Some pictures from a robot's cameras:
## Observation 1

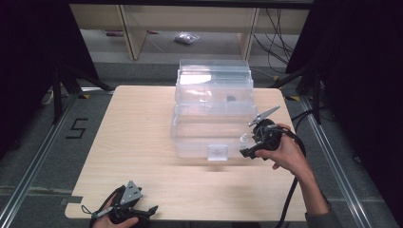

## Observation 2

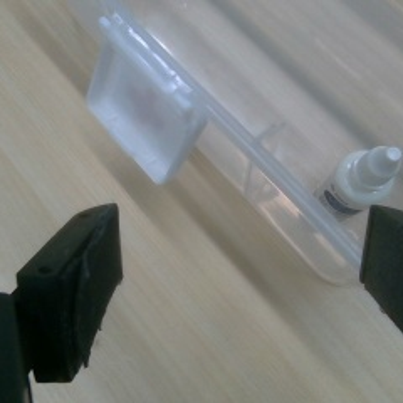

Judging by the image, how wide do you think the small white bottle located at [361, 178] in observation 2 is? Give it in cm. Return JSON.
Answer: {"answer_cm": 2.7}
